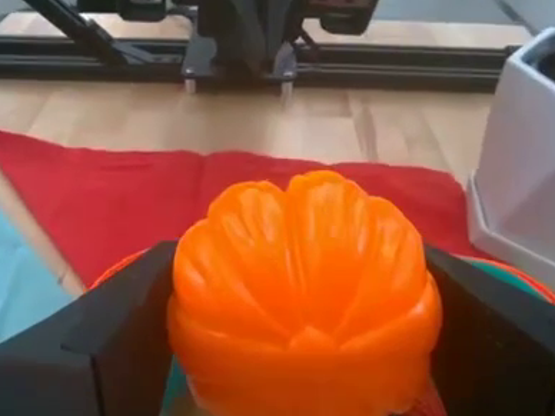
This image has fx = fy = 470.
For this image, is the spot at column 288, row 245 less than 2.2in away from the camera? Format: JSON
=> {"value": false}
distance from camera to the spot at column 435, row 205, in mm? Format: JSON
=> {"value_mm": 401}
